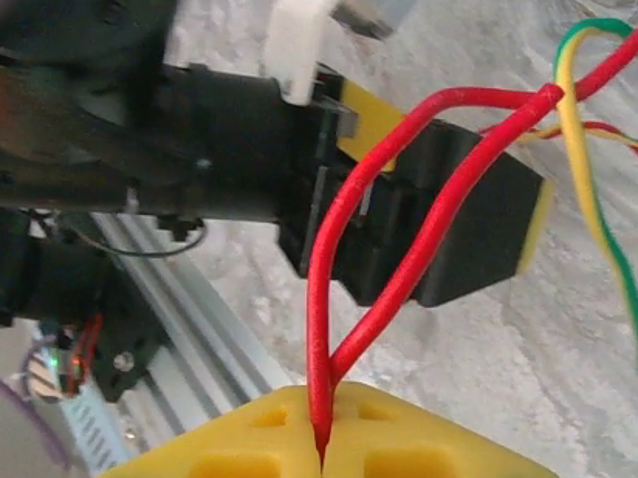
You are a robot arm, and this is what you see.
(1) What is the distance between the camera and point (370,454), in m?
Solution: 0.073m.
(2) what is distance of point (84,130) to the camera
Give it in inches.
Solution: 5.7in.
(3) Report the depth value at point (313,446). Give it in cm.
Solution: 7.4cm.
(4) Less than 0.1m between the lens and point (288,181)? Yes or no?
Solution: No.
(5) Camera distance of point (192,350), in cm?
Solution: 41.9cm.
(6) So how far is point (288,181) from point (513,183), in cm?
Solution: 7.6cm.
